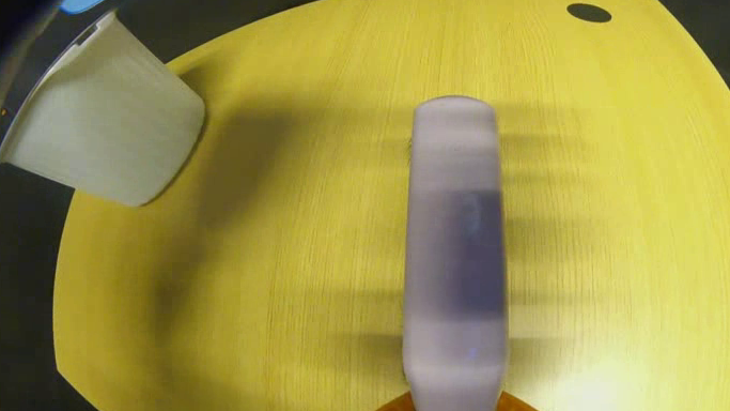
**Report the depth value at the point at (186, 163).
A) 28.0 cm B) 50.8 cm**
A

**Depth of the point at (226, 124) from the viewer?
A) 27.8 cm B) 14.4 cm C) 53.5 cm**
A

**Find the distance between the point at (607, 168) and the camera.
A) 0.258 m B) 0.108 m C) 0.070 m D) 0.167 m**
D

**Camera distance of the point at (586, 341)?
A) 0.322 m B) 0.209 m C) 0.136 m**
C

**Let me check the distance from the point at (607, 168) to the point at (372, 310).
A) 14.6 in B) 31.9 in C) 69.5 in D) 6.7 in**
D

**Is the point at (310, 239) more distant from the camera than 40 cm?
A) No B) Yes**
A

